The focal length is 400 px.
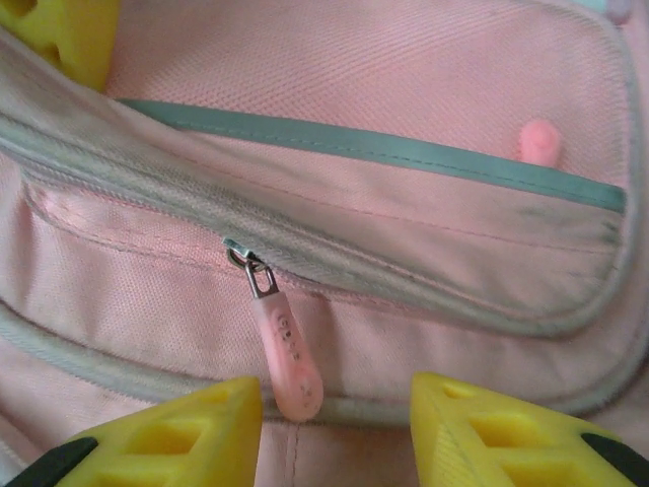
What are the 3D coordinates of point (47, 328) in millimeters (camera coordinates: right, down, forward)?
(-74, 22, 106)

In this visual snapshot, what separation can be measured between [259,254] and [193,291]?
0.074 ft

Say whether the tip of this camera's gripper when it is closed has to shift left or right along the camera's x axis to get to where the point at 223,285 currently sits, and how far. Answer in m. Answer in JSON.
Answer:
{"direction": "left", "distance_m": 0.031}

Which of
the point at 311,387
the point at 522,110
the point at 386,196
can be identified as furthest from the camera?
the point at 522,110

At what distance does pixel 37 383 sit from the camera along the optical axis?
10.6 centimetres

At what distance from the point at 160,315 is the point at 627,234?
15.1 cm

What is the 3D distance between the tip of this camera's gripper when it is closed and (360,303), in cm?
3.0

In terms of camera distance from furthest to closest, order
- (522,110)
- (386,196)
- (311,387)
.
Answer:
(522,110) > (386,196) > (311,387)

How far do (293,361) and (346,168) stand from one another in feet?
0.204

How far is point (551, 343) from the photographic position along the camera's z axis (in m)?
0.123

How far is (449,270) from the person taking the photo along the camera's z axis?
0.120 m

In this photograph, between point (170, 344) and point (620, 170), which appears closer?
point (170, 344)

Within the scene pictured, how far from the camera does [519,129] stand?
5.73 inches

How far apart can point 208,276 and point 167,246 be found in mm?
14

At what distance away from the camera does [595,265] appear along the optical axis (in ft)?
0.433

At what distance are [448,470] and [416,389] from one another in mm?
22

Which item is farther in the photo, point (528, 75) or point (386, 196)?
point (528, 75)

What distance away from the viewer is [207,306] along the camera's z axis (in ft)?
0.365

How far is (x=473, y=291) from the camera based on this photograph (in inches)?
4.69

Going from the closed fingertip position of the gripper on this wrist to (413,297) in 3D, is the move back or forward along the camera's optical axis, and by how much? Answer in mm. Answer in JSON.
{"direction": "forward", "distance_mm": 21}

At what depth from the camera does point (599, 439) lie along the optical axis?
0.199 ft

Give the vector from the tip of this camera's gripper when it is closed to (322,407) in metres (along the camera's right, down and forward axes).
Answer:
(-0.002, 0.009, 0.015)

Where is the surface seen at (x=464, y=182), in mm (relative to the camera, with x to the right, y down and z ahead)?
(47, -22, 132)

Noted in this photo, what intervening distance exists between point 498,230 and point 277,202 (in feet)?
0.237

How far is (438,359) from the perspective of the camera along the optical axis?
0.381 feet

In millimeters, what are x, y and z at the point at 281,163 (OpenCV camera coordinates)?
(-13, -26, 125)
